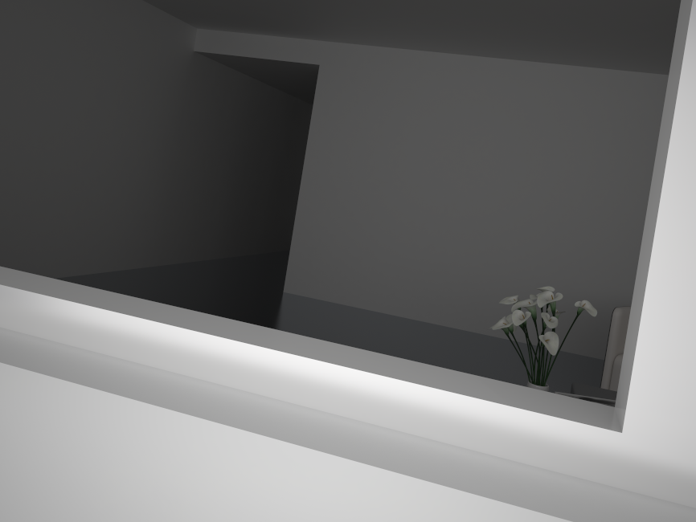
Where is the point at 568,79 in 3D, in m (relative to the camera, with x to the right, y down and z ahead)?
(1.95, -1.61, 6.14)

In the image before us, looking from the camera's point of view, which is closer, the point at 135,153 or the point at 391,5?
the point at 391,5

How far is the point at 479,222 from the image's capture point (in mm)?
6439

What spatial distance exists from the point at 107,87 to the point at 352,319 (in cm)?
292

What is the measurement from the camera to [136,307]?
1018 millimetres

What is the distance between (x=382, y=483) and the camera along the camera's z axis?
3.97 ft

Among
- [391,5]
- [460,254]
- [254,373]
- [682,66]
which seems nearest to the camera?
[682,66]

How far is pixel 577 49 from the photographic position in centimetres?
550

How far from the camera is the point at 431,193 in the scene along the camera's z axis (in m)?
6.55

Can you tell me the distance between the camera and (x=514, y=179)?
632cm

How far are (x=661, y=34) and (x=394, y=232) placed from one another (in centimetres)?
290

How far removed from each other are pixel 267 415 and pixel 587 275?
578 cm

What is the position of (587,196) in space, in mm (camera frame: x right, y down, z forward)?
(2096, -566, 6155)

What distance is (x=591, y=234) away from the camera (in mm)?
6167

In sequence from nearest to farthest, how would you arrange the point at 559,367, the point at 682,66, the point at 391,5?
the point at 682,66 → the point at 391,5 → the point at 559,367

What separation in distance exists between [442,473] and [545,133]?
5.86m

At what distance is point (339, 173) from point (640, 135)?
2.72m

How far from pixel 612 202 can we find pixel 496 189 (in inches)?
39.3

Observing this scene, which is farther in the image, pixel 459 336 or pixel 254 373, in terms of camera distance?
pixel 459 336

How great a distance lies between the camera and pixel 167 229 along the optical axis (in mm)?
7412

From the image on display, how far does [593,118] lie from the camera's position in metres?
6.10

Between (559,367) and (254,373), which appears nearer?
(254,373)

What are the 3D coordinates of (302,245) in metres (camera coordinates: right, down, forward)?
(-0.44, -0.16, 6.95)
